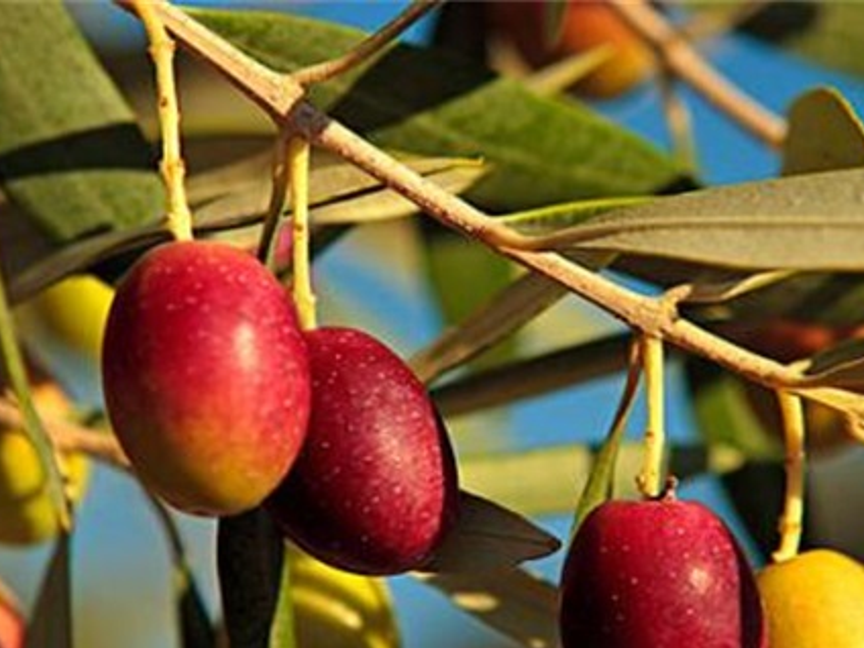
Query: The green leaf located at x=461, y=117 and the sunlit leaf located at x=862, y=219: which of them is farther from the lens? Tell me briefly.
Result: The farther one is the green leaf.
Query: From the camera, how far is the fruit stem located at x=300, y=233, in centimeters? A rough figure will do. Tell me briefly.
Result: That's 28 centimetres.
